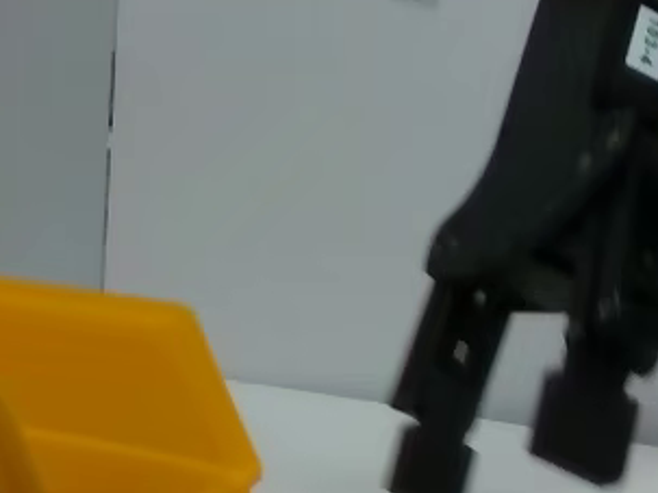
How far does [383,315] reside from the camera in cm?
84.5

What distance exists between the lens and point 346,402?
839mm

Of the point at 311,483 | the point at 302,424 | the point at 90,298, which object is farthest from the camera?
the point at 302,424

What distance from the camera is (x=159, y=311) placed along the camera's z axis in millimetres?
515

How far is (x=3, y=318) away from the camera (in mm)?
532

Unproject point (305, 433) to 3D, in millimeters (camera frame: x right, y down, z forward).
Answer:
(-14, 108, 767)

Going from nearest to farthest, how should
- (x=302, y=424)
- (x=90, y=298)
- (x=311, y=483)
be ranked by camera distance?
1. (x=90, y=298)
2. (x=311, y=483)
3. (x=302, y=424)

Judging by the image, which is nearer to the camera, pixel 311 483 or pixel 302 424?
pixel 311 483

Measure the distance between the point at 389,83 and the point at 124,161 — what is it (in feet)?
0.598

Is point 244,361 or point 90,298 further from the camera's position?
point 244,361

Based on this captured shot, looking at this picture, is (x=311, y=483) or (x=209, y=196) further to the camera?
(x=209, y=196)

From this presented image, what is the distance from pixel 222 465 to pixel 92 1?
1.330 feet

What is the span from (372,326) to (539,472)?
6.23 inches

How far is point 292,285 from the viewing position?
85.4 cm

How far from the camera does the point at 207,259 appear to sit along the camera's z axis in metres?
0.862

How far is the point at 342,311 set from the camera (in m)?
0.850

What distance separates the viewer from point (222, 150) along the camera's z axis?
0.850 metres

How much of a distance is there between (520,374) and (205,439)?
362mm

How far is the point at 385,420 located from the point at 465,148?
17.2cm

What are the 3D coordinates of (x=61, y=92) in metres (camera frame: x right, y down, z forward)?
(-0.163, -0.094, 0.794)

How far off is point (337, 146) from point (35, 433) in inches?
14.08

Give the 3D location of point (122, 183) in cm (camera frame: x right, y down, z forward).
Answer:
(-13.6, -4.2, 86.7)

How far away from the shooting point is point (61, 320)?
1.718ft
